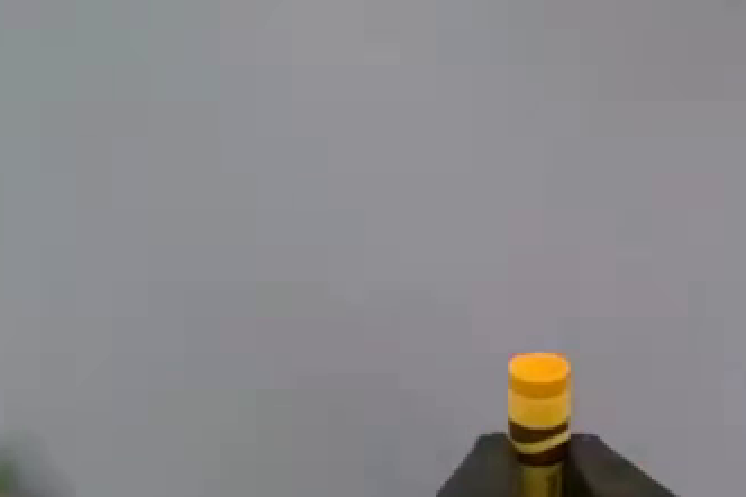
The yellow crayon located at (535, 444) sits 1.2 centimeters from the gripper's fingertips.
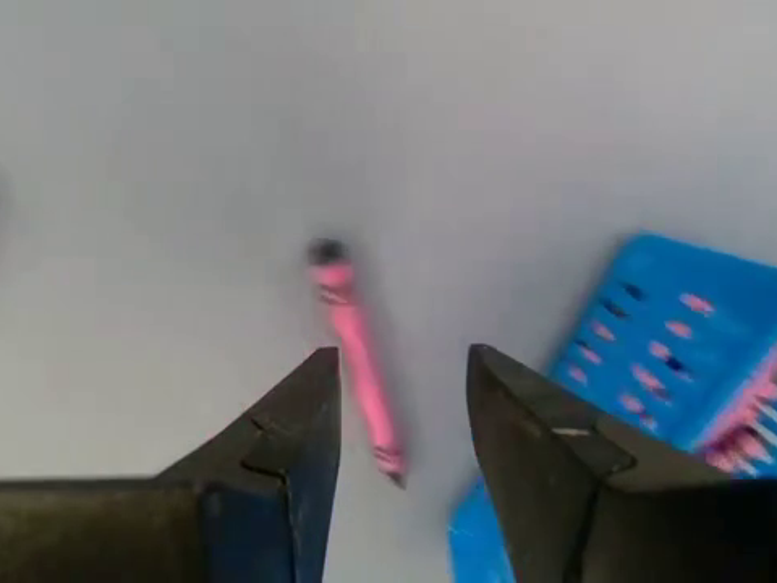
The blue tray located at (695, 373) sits 6.8 centimeters from the gripper's fingertips.
